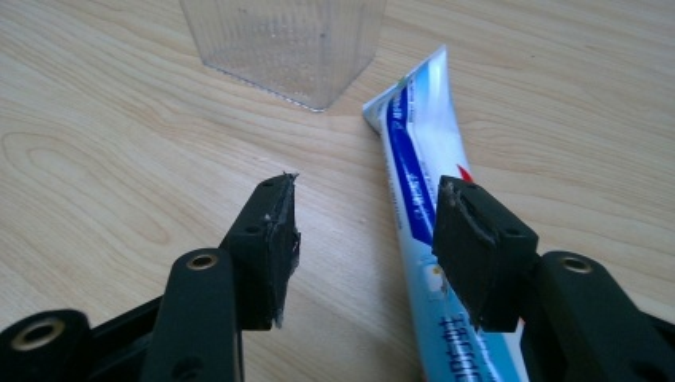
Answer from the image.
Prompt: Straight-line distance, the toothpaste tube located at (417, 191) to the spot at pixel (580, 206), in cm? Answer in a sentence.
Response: They're about 10.7 centimetres apart.

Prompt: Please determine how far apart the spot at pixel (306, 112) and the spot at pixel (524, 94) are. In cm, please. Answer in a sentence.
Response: The distance is about 14.8 centimetres.

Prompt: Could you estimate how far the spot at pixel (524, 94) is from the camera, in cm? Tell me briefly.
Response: 23.3 centimetres from the camera.

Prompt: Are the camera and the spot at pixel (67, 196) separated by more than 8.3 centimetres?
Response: Yep.

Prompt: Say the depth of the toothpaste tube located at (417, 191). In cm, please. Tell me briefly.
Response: 13.7 centimetres.

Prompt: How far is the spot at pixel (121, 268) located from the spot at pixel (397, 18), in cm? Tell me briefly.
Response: Best guess: 26.5 centimetres.

